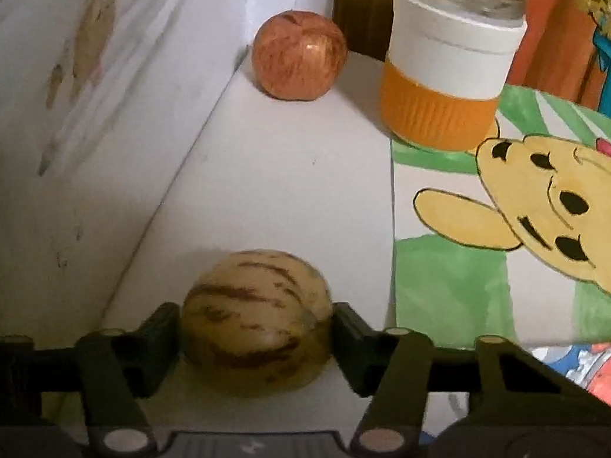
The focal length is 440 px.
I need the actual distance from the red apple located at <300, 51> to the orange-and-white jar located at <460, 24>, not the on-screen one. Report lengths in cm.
approx. 10.1 cm
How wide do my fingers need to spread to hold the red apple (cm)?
approx. 6.3 cm
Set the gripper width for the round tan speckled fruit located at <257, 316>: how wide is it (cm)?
approx. 4.5 cm
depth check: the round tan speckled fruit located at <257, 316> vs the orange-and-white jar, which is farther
the orange-and-white jar
